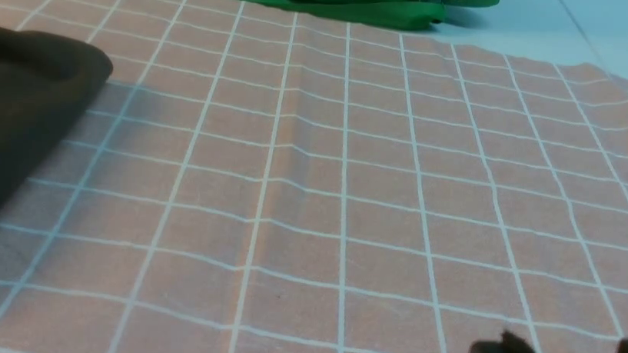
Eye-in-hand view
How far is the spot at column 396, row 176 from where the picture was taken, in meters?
0.423

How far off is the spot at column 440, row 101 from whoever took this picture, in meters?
0.519

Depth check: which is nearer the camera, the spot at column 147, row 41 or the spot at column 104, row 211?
spot at column 104, row 211

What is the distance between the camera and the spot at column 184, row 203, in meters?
0.363

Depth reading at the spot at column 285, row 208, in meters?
0.376

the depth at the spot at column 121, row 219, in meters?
0.343

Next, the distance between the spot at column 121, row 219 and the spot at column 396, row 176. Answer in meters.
0.167

